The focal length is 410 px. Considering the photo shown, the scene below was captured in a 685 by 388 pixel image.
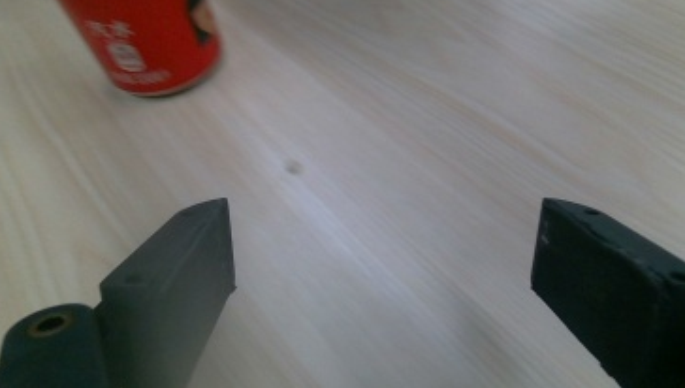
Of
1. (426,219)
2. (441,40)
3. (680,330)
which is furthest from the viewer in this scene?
(441,40)

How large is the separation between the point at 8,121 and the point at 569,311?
240 mm

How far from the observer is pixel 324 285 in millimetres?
140

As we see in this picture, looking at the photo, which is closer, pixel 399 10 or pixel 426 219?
pixel 426 219

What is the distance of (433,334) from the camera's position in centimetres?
12.9

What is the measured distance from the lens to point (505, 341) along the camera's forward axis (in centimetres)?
12.7

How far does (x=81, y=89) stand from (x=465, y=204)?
0.627 ft

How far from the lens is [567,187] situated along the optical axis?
0.511 feet

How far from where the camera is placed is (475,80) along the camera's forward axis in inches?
7.52

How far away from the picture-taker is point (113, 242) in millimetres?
154

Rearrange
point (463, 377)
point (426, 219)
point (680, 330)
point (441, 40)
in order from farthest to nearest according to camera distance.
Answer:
1. point (441, 40)
2. point (426, 219)
3. point (463, 377)
4. point (680, 330)

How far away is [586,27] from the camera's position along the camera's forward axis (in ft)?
0.68

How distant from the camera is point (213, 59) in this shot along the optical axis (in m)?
0.20

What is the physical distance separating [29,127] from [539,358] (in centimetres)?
23.2

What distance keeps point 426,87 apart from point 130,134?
0.14m

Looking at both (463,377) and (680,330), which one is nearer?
(680,330)

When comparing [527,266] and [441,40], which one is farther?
[441,40]

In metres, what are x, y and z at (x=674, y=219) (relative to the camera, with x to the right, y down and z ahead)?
(0.121, 0.009, 0.146)

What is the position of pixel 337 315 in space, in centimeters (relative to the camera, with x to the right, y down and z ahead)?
(-0.1, 4.0, 13.4)

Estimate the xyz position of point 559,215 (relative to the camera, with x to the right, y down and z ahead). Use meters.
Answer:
(0.046, 0.005, 0.086)

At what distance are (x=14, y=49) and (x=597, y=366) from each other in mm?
306

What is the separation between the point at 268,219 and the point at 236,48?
4.27 inches

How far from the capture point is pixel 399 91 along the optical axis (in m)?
0.19
